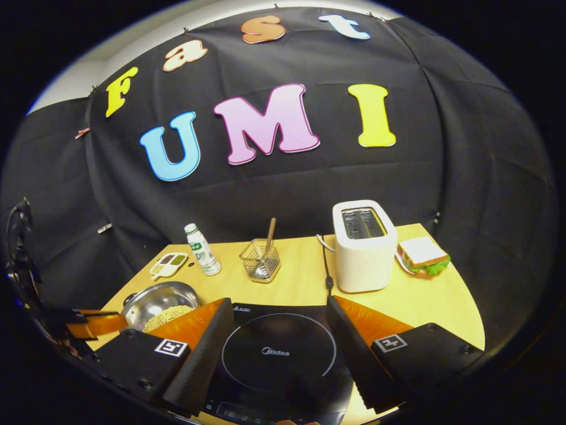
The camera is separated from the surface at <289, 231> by 86.8 cm.
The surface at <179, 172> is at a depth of 77.8 cm.
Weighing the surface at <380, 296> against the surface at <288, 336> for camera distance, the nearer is the surface at <288, 336>.
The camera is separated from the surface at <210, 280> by 56.8 cm.
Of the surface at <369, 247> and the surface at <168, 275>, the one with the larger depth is the surface at <168, 275>.
